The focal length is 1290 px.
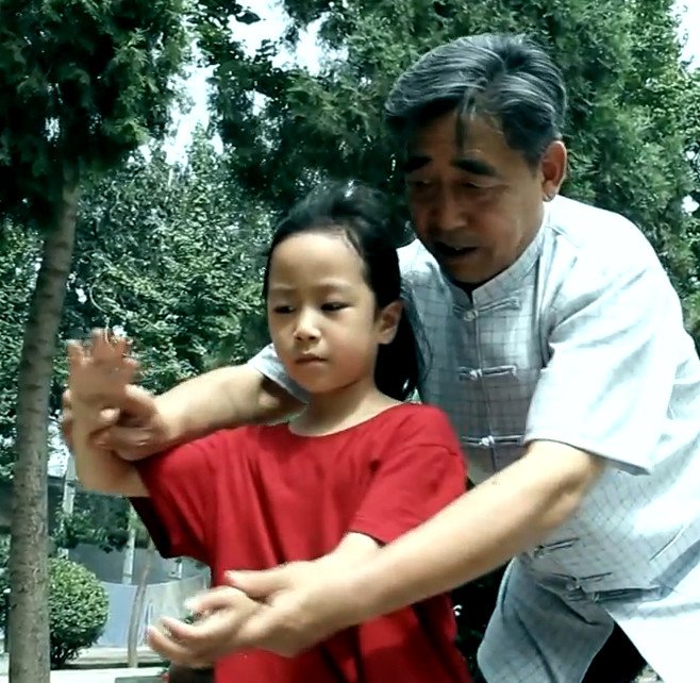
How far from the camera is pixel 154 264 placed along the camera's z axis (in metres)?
16.1

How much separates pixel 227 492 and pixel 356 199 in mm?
384

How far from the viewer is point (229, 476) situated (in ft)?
4.76

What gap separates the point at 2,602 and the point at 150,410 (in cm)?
1765

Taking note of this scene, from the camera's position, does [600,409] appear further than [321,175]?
No

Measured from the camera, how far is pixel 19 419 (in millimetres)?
8164

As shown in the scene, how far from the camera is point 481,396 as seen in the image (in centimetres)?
158

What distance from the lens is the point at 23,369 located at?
8094mm

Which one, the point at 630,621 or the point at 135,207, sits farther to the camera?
the point at 135,207

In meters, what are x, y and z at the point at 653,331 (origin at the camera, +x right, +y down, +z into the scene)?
(0.34, -0.01, 1.44)

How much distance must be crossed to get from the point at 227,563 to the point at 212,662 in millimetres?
294

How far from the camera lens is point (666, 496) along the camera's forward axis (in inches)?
62.9

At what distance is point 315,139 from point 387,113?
328 inches

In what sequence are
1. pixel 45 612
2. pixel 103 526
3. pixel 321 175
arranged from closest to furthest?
pixel 45 612 → pixel 321 175 → pixel 103 526

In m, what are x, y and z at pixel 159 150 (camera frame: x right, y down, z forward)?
(-1.50, -1.50, 10.12)

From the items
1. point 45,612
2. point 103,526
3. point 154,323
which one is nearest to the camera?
point 45,612

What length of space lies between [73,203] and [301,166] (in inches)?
87.1

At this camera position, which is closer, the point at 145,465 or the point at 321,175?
the point at 145,465

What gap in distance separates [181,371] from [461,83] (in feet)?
40.8

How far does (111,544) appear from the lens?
24.6 meters

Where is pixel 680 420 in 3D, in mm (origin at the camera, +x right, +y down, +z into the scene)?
(416, 100, 1621)

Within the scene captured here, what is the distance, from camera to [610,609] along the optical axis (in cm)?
164

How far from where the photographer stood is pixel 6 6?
24.4 feet
